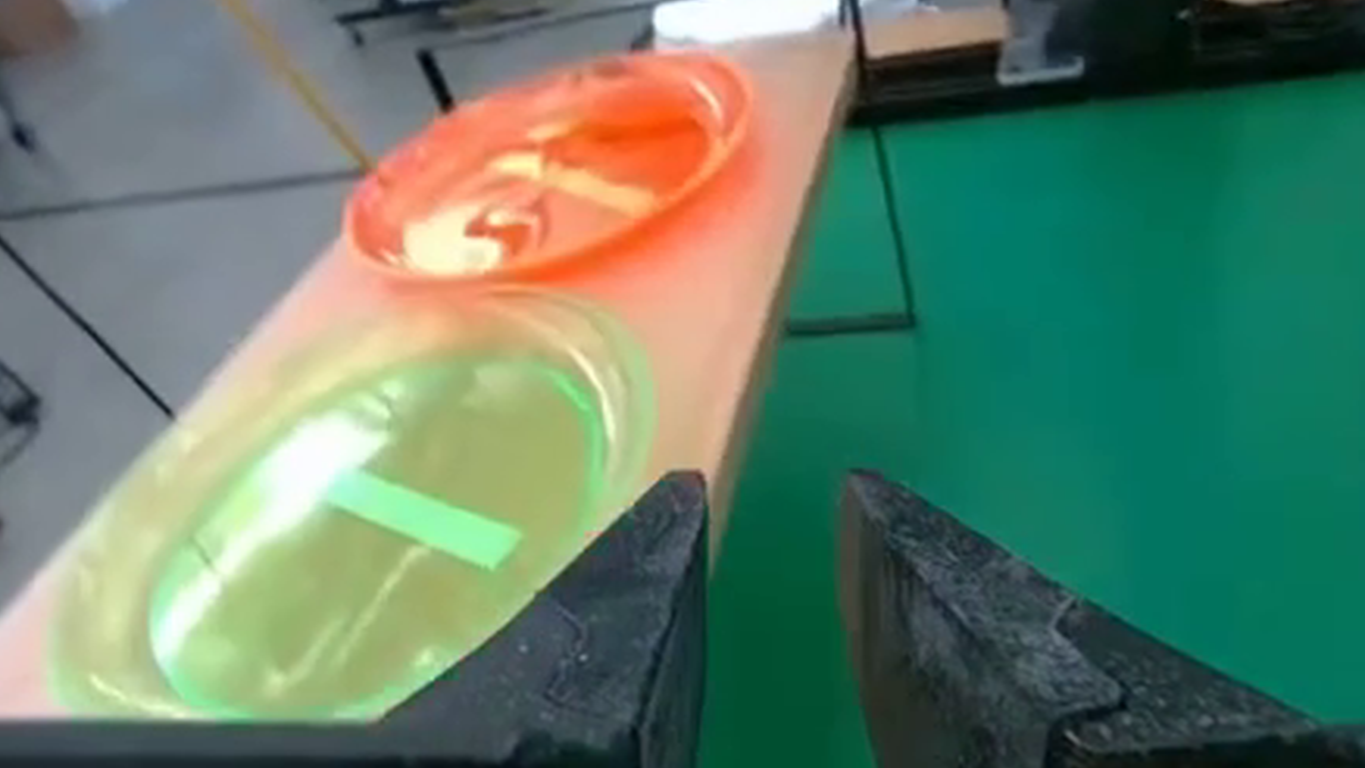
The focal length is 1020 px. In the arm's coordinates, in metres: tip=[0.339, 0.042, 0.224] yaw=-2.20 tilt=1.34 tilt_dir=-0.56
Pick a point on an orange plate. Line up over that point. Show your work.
Orange plate: pixel (541, 176)
Spot straight below the gripper: below the picture
Error right in the picture ≈ -0.084 m
Error up in the picture ≈ 0.269 m
Picture right, in the arm's axes = (cos(yaw), sin(yaw)) = (cos(-2.20), sin(-2.20)) = (-0.589, -0.808)
Picture up, in the arm's axes = (-sin(yaw), cos(yaw)) = (0.808, -0.589)
Move = error right × picture right + error up × picture up = -0.084 × (-0.589, -0.808) + 0.269 × (0.808, -0.589) = (0.267, -0.091) m
Goal = tip + move = (0.339, 0.042) + (0.267, -0.091) = (0.606, -0.049) m
Length of the move = √(0.267² + (-0.091)²) = 0.282 m
Lined up to begin with (within 0.02 m)? 0.282 ≥ 0.02, so no
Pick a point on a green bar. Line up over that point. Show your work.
Green bar: pixel (479, 541)
Spot straight below the gripper: below the picture
Error right in the picture ≈ -0.087 m
Error up in the picture ≈ 0.101 m
Picture right, in the arm's axes = (cos(yaw), sin(yaw)) = (cos(-2.20), sin(-2.20)) = (-0.589, -0.808)
Picture up, in the arm's axes = (-sin(yaw), cos(yaw)) = (0.808, -0.589)
Move = error right × picture right + error up × picture up = -0.087 × (-0.589, -0.808) + 0.101 × (0.808, -0.589) = (0.133, 0.011) m
Goal = tip + move = (0.339, 0.042) + (0.133, 0.011) = (0.472, 0.053) m
Length of the move = √(0.133² + 0.011²) = 0.133 m
Lined up to begin with (within 0.02 m)? 0.133 ≥ 0.02, so no
